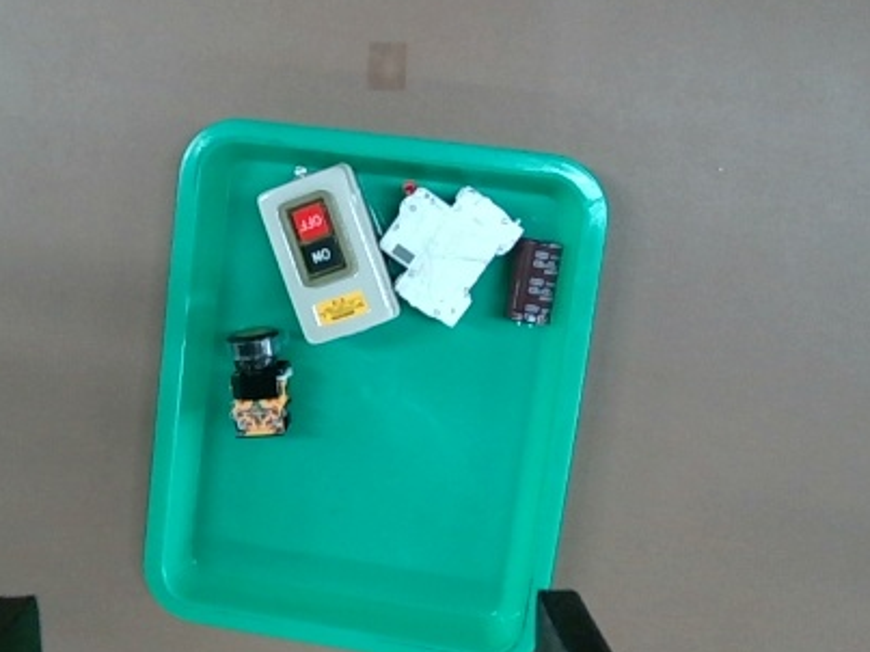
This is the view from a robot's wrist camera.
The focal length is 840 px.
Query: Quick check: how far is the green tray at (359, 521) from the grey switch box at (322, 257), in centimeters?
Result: 18.9 cm or so.
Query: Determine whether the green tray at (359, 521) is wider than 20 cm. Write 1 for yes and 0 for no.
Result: 1
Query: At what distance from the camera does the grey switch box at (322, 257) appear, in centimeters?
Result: Close to 49.2 cm.
